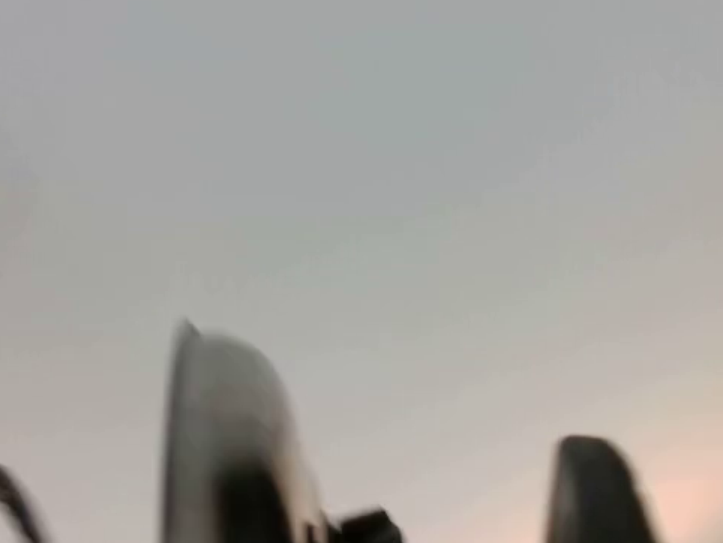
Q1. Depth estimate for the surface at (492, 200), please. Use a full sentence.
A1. The surface at (492, 200) lies at roughly 27.6 inches from the camera.

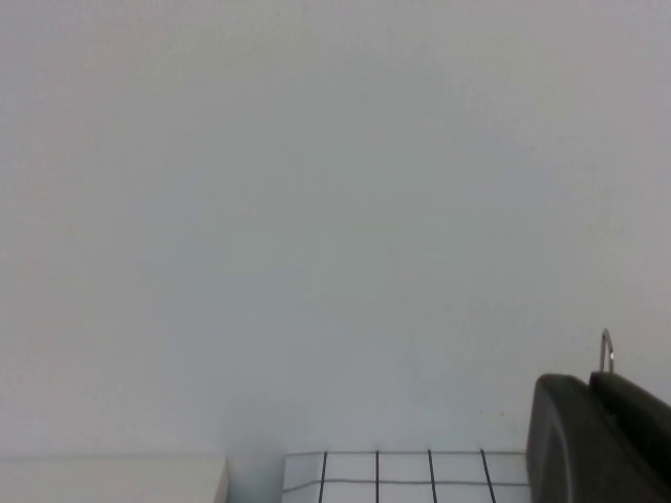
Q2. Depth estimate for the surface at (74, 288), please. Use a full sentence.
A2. The surface at (74, 288) lies at roughly 22.2 inches from the camera.

